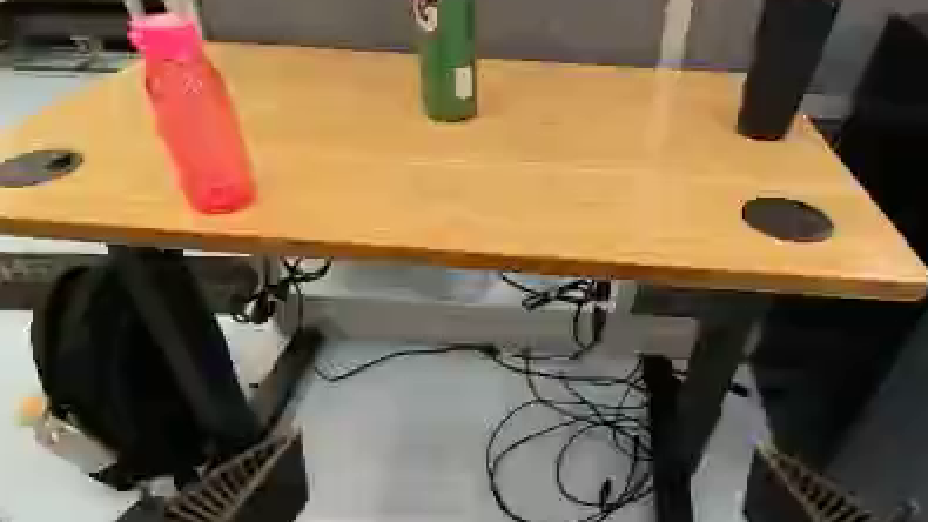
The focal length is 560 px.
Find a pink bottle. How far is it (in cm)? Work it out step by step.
Pixel: (200, 128)
Edges: (157, 125), (231, 97)
Span in pixels = sqrt((231 - 157)**2 + (125 - 97)**2) = 79 px
True span ~ 7.3 cm
Distance = focal length * true span / span in pixels = 560 * 7.3 / 79 = 51.7 cm
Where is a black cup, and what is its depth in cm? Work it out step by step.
Pixel: (788, 67)
Edges: (752, 56), (814, 70)
Span in pixels = sqrt((814 - 752)**2 + (70 - 56)**2) = 64 px
True span ~ 7.7 cm
Distance = focal length * true span / span in pixels = 560 * 7.7 / 64 = 67.4 cm
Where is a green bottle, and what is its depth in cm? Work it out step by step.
Pixel: (449, 34)
Edges: (412, 19), (475, 19)
Span in pixels = 475 - 412 = 63 px
True span ~ 7.9 cm
Distance = focal length * true span / span in pixels = 560 * 7.9 / 63 = 70.2 cm
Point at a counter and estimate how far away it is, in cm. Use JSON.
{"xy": [506, 186], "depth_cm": 64.0}
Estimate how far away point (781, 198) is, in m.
0.639
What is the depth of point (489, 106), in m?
0.821
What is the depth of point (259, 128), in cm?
73.6
